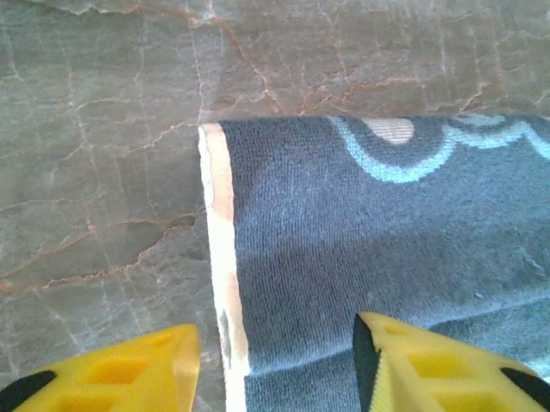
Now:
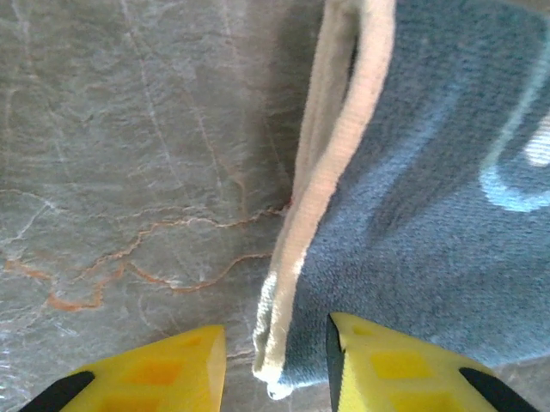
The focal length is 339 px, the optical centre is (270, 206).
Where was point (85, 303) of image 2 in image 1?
out of view
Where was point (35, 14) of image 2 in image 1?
[22, 363]
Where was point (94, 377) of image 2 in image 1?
on the gripper
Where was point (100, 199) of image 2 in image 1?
out of view
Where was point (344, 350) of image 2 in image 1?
on the gripper
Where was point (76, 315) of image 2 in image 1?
out of view
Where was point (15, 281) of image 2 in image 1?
out of view
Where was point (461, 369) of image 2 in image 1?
on the gripper
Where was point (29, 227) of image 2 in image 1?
out of view
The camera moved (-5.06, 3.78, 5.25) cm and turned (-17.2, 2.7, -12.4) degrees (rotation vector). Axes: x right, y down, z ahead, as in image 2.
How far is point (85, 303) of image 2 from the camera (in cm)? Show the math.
Match in image 1: out of view, so can't triangulate
Depth by eye: about 9.6 cm
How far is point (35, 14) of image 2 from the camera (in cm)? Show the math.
Match in image 1: (22, 363)
Lens distortion: small
Without the rotation = (22, 363) rotated by (17.2, -2.7, 12.4) degrees = (-3, 201)
Parallax in y = 201 - 14 = 187 px
Pixels from centre = 201 - 206 = -5 px
Depth = (focal length * move down - pixels from centre * move ahead) / parallax = (339 * 3.78 - (-5) * 5.25) / 187 = (1281.42 - (-26.25)) / 187 = 1307.67 / 187 = 7.0 cm
